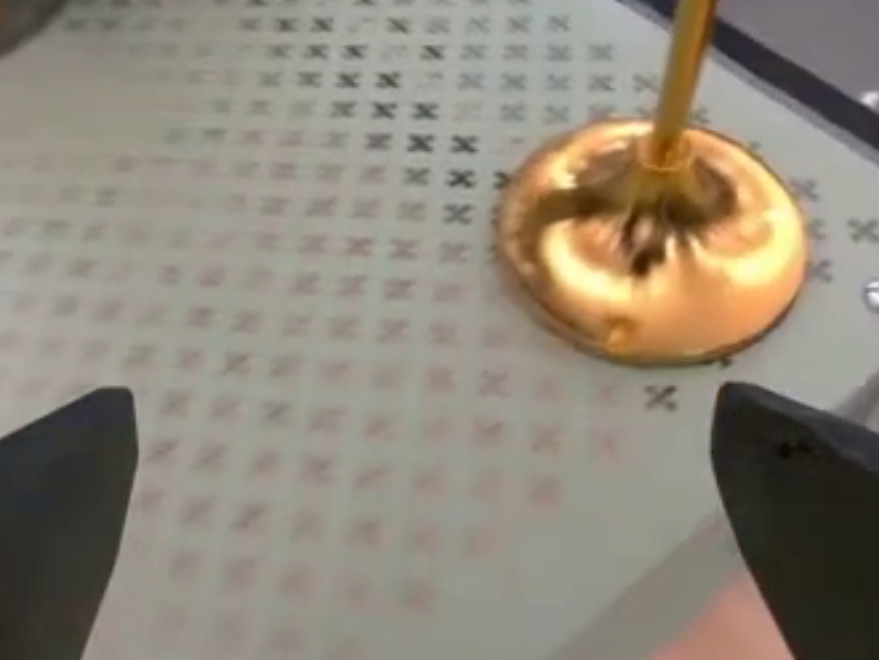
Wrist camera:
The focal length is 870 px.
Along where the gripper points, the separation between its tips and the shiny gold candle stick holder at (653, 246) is 7.7 cm.
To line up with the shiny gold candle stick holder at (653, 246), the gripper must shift right.
